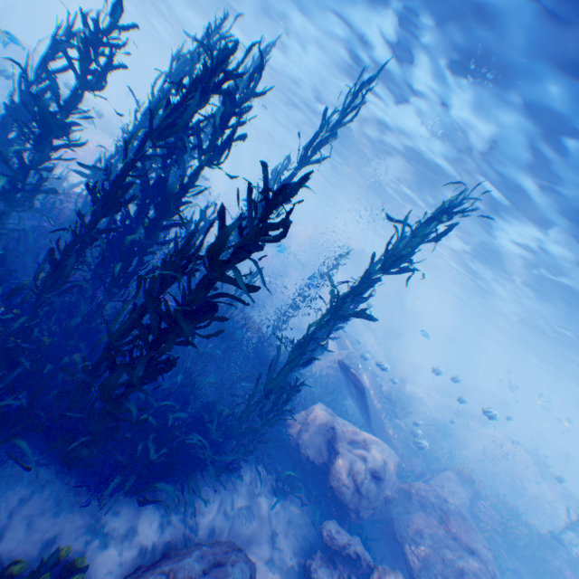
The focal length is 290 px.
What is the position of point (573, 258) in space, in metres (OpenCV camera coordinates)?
(13.75, -1.51, 14.03)

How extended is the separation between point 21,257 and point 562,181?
55.5 ft

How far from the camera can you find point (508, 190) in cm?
1317

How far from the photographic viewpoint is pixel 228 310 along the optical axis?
1120 centimetres

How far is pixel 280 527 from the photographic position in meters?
7.11

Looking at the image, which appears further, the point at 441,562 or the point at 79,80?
the point at 441,562

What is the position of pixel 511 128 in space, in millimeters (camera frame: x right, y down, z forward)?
(7840, -5668, 10219)

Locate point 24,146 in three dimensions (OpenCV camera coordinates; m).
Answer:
(-4.91, -2.66, 5.38)

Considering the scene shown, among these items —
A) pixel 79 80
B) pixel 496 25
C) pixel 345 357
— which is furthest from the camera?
pixel 345 357

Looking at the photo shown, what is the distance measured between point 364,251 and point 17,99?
3088 centimetres

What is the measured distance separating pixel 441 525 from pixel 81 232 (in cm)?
1166

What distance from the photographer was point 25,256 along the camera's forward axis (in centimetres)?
668

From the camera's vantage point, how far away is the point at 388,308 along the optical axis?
125 ft

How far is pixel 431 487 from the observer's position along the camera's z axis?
9.58 metres

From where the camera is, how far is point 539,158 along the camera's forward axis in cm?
1045

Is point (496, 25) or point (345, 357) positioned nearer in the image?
point (496, 25)

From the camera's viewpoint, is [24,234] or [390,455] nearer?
[24,234]

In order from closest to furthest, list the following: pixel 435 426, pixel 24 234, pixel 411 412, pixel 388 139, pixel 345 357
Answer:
1. pixel 24 234
2. pixel 345 357
3. pixel 388 139
4. pixel 411 412
5. pixel 435 426

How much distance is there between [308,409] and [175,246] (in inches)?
314

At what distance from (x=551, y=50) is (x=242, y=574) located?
1322 cm

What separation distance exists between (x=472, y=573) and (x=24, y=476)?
9.74m

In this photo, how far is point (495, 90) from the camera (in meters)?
9.41

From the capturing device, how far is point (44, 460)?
4449 mm
